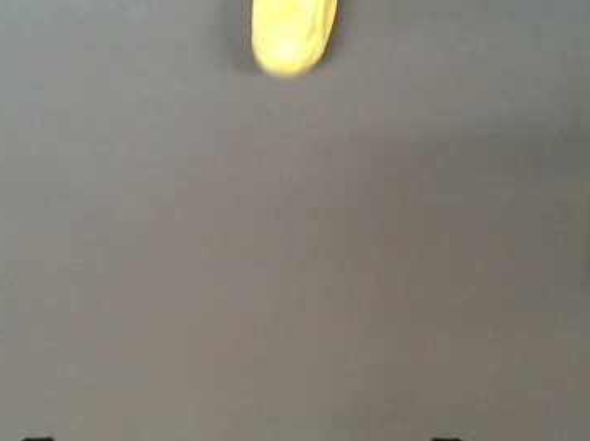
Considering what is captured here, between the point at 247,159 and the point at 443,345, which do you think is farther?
the point at 443,345

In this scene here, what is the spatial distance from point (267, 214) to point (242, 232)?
2.7 centimetres

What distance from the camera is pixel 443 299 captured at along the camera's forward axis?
564mm

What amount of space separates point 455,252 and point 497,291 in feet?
0.184

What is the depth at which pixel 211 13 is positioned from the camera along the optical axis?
47.5 centimetres

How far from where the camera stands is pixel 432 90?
49.4 cm

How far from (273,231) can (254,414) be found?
198 millimetres

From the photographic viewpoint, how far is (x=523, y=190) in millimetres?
522

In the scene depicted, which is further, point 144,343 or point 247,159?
point 144,343

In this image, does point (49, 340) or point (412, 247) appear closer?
point (412, 247)

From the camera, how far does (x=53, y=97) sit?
500 millimetres

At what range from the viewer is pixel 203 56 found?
0.487 m

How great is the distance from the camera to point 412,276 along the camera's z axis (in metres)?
0.556

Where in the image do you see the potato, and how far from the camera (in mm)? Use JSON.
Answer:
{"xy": [295, 2], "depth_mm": 420}

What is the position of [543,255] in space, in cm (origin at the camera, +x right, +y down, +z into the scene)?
(21.3, 3.0, 54.5)

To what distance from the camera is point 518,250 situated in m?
0.543

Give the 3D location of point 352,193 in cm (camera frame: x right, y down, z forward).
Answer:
(4.7, -2.2, 52.7)

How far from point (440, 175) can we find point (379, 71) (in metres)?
0.099
